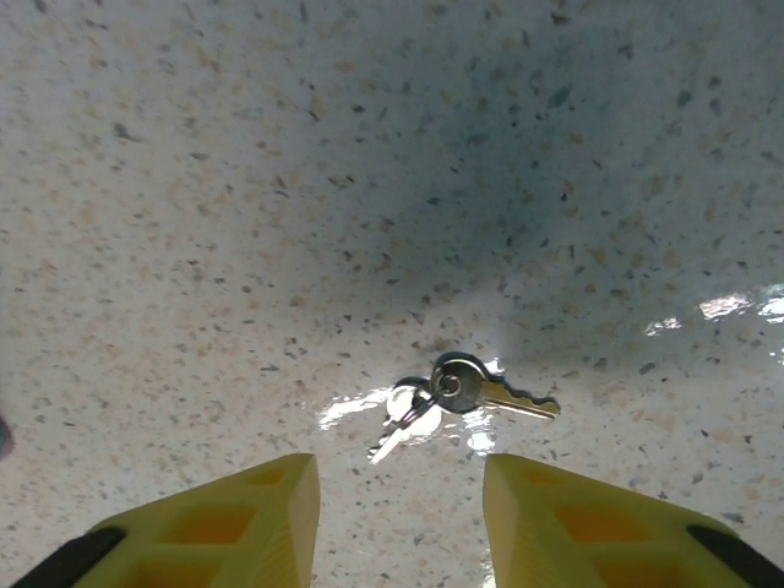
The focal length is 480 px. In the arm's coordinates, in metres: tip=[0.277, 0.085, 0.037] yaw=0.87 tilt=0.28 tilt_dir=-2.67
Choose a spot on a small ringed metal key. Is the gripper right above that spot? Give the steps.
Small ringed metal key: pixel (490, 395)
Going straight down, the gripper lands at: (429, 399)
Error right in the image ≈ 0.014 m
Error up in the image ≈ 0.003 m
Image right, in the arm's axes = (cos(yaw), sin(yaw)) = (cos(0.87), sin(0.87)) = (0.645, 0.764)
Image up, in the arm's axes = (-sin(yaw), cos(yaw)) = (-0.764, 0.645)
Move = error right × image right + error up × image up = 0.014 × (0.645, 0.764) + 0.003 × (-0.764, 0.645) = (0.007, 0.013) m
New position = tip + move = (0.277, 0.085) + (0.007, 0.013) = (0.284, 0.098) m
Distance to move = √(0.007² + 0.013²) = 0.015 m
Lined up (within 0.02 m)? 0.015 < 0.02, so yes
